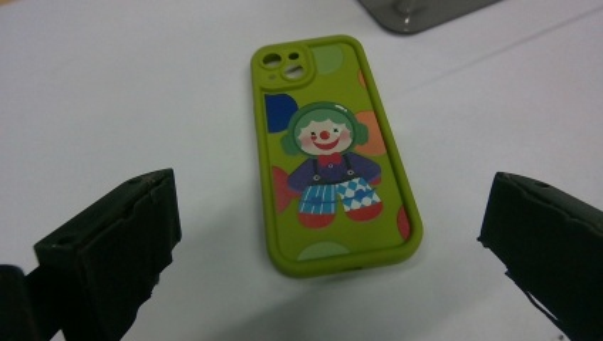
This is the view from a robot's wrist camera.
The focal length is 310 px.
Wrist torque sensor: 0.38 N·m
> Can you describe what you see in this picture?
A green phone case with a cartoon clown on it lies on a white surface between two black gripper fingers, with part of a grey object at the top edge.
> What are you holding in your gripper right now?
Nothing, it's open and empty.
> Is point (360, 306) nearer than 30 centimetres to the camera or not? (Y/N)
Y
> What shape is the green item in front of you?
A rectangle with rounded corners.
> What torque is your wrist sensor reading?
My wrist torque sensor reads 0.38 N·m.
